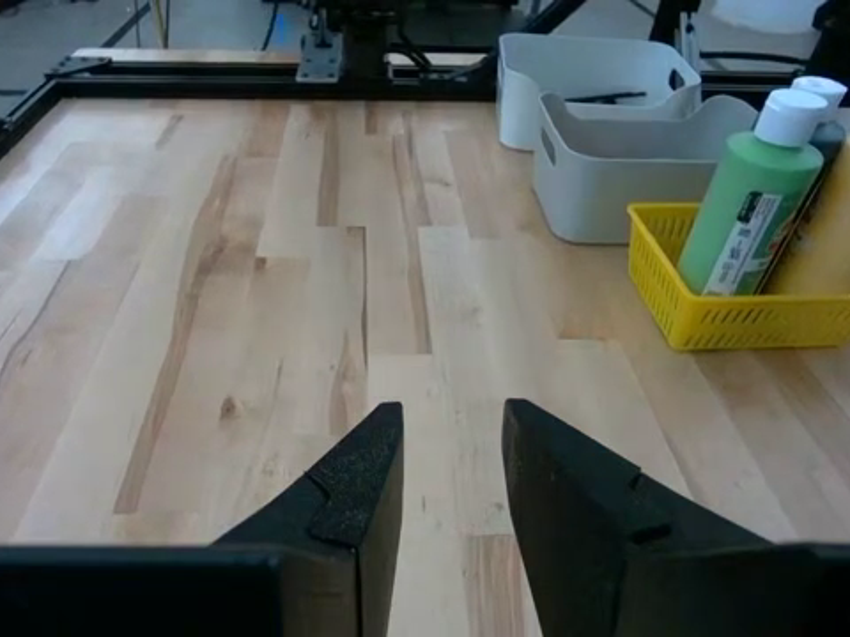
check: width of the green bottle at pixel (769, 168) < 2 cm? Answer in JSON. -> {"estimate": false}
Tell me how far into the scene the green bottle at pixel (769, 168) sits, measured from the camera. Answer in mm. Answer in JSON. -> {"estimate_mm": 305}
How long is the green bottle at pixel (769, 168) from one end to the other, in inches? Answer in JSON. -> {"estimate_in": 4.8}
